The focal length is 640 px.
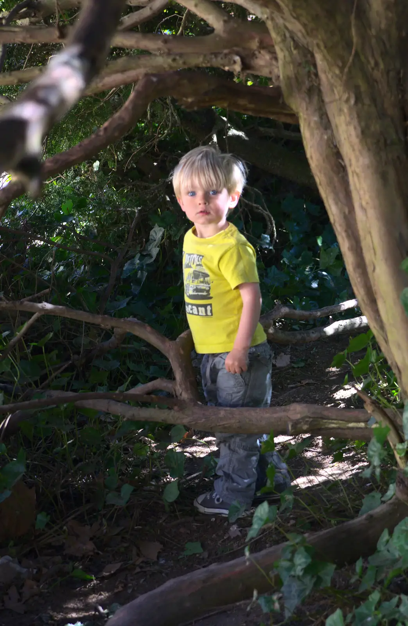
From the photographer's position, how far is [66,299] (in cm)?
384

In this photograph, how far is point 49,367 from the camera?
10.4 feet

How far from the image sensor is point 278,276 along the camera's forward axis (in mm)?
4473

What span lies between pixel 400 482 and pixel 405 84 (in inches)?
42.7

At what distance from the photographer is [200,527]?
254cm

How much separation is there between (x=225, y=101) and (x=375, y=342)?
7.16 feet

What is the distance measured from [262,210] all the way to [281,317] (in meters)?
1.12

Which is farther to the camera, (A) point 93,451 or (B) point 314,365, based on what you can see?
(B) point 314,365

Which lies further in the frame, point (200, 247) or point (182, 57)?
point (200, 247)

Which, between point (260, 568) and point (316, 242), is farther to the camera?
point (316, 242)

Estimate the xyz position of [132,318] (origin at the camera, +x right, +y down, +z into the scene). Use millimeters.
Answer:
(-301, 24, 2680)

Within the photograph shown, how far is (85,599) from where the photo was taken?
6.95 ft

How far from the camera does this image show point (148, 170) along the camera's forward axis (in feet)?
16.0

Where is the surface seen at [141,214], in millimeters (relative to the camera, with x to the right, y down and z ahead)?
(-443, -703, 4562)

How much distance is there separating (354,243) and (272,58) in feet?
1.90

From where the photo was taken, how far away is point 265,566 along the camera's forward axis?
1803 millimetres

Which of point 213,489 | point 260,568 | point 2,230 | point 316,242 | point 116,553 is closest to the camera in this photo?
point 260,568

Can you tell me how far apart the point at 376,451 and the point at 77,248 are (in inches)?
112

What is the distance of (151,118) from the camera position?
425 cm

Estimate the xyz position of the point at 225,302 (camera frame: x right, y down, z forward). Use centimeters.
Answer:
(9, -4, 262)

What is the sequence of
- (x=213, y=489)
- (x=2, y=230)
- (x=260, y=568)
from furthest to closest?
(x=2, y=230)
(x=213, y=489)
(x=260, y=568)

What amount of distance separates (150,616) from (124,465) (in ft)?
3.75

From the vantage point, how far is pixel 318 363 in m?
4.35
